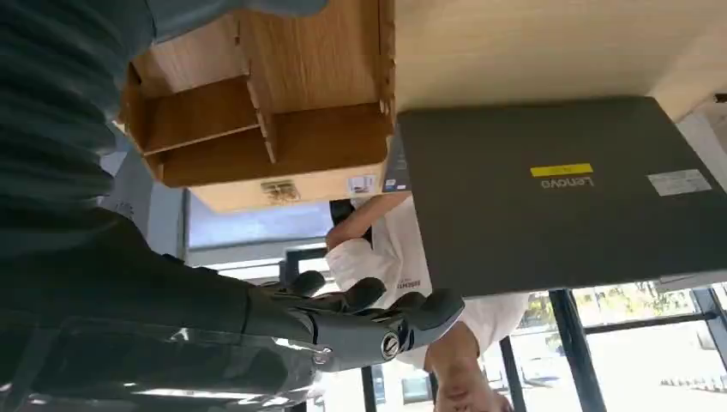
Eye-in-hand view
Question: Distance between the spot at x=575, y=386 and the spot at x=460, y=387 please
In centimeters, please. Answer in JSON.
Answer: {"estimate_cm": 290.4}

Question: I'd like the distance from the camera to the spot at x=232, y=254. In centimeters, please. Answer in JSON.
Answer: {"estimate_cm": 361.6}

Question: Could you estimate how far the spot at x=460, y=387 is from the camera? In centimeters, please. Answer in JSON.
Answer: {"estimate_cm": 80.6}

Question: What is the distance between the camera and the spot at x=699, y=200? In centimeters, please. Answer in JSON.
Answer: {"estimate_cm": 40.2}

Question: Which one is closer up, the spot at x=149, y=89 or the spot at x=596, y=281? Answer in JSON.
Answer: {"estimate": "spot at x=149, y=89"}

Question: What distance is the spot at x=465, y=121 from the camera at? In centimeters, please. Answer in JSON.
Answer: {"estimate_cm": 46.5}

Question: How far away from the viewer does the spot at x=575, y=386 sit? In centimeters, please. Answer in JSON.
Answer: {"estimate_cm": 302.7}

